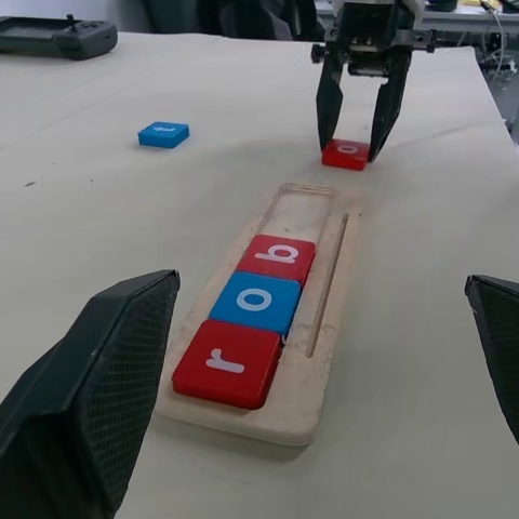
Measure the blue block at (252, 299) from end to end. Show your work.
Physical size ~ 3.4 cm
Endpoints: (221, 292), (294, 309)
Size in the image = sqrt((294 - 221)**2 + (309 - 292)**2) = 75 px
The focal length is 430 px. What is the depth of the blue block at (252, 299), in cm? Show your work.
Depth = focal length * physical size / size in the image = 430 * 3.4 / 75 = 19.5 cm
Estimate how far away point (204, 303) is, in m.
0.193
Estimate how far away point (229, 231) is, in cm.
25.8
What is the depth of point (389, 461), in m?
0.144
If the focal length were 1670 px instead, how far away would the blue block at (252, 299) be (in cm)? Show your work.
Depth = focal length * physical size / size in the image = 1670 * 3.4 / 75 = 75.7 cm
